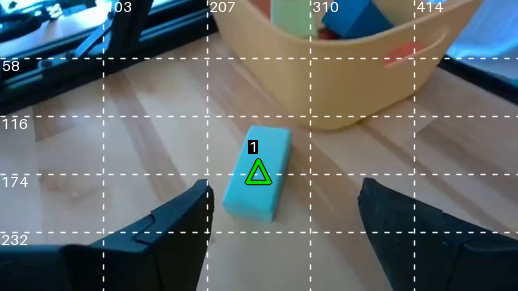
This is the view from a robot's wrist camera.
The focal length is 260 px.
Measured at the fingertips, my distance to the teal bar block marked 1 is 1.9 inches.
